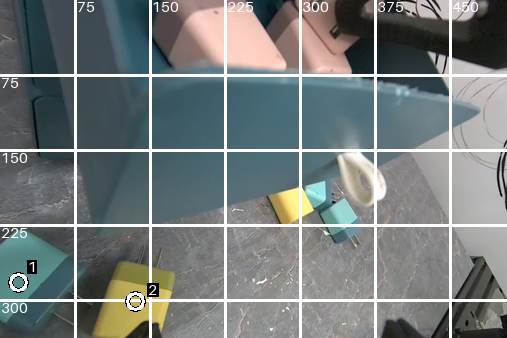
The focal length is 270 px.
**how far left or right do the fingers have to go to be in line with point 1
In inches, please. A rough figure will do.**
Left 6 inches

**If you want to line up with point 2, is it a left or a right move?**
Left

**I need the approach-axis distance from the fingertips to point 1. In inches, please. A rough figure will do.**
About 2 inches

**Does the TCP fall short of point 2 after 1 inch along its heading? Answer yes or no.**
Yes

